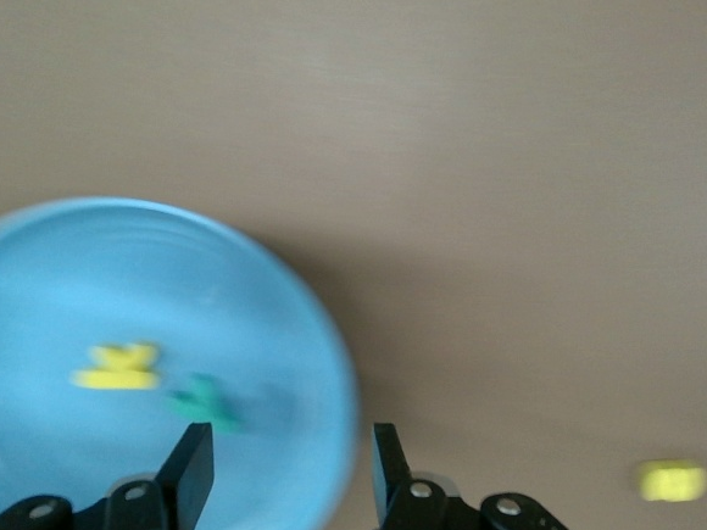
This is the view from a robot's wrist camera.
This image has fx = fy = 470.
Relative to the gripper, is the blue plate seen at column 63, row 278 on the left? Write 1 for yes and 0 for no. 1
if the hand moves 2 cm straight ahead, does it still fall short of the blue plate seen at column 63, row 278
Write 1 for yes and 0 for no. 1
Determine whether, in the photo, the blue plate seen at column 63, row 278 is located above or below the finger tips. The blue plate seen at column 63, row 278 appears above the finger tips in the photo.
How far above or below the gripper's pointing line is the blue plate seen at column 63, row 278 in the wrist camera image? That's 5.3 cm up, gripper frame.
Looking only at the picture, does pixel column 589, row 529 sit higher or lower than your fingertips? Pixel column 589, row 529 is lower in the picture.
